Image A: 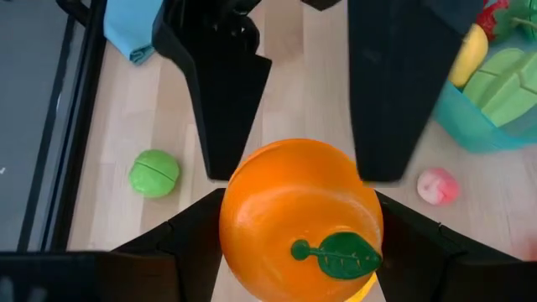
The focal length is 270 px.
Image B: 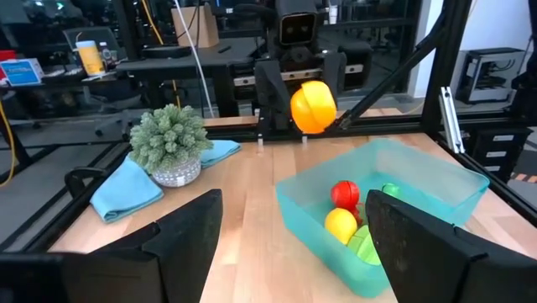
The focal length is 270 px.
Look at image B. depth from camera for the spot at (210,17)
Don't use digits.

forty-five inches

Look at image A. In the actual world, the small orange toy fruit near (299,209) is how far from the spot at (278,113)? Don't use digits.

nine inches

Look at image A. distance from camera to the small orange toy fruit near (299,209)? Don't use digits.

three inches

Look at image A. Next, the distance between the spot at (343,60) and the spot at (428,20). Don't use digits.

ten inches

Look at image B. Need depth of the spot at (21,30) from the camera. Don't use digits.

one hundred twenty-five inches

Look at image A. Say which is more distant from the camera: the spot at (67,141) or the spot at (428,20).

the spot at (67,141)

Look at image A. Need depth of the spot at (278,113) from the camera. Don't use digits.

twelve inches

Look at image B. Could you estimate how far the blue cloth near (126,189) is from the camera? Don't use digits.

twenty inches

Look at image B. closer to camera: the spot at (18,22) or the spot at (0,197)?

the spot at (0,197)

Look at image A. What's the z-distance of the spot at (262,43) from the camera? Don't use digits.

thirteen inches

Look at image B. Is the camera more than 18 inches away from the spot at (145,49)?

yes

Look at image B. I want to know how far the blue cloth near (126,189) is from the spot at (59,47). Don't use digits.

one hundred thirty-nine inches

